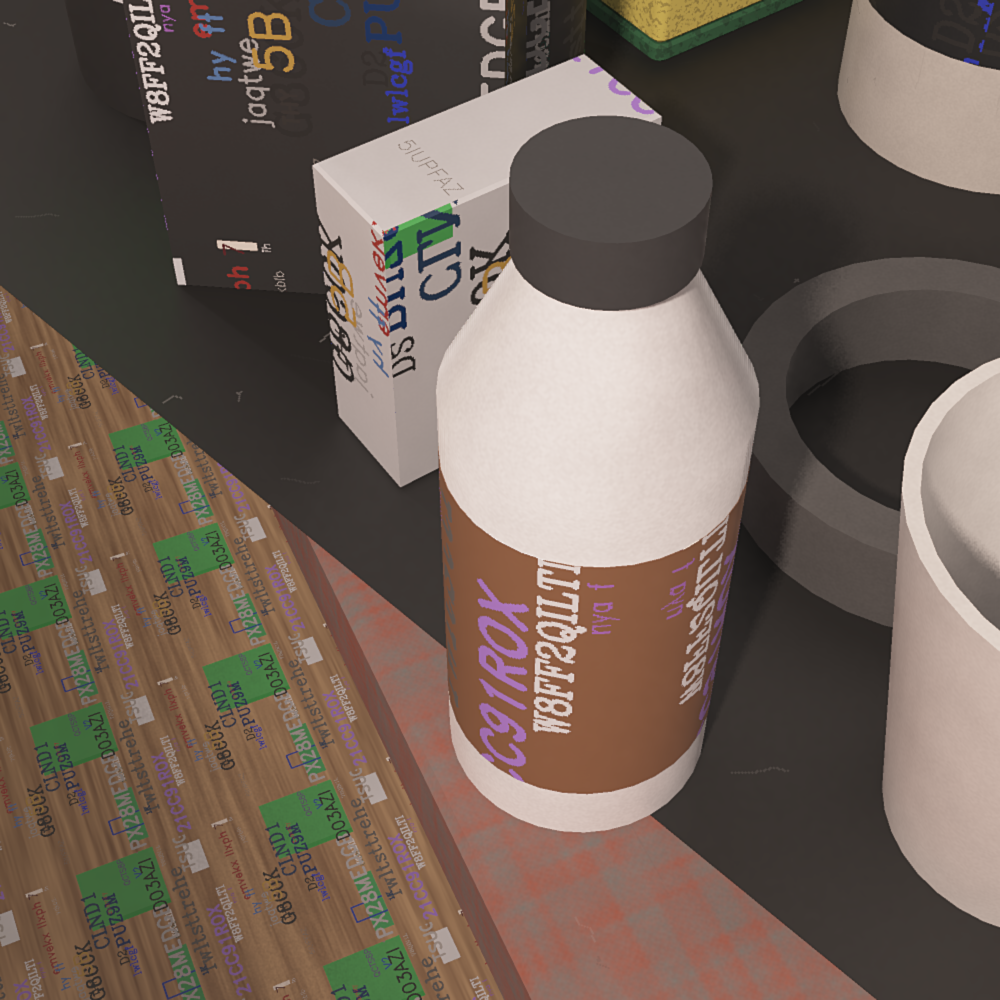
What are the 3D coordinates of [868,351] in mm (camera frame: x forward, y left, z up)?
(422, -94, 38)

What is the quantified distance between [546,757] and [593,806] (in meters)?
0.019

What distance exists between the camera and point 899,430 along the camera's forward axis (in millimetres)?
410

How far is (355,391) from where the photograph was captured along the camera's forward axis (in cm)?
39.4

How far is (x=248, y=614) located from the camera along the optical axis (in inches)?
58.56

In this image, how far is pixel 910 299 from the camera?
411 mm

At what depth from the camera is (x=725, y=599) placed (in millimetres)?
307

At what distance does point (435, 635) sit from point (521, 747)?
0.057m

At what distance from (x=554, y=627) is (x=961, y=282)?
17.9cm

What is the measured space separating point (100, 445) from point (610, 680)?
4.560 ft

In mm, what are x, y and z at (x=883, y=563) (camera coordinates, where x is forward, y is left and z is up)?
(357, -82, -14)

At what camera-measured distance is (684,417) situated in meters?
0.259

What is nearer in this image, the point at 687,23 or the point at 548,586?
the point at 548,586

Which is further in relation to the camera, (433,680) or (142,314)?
(142,314)

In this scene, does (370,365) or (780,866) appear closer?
(780,866)

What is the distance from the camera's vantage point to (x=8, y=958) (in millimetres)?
1273

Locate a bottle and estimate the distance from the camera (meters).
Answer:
(592,482), 0.259 meters

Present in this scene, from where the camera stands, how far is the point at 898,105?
1.530 ft
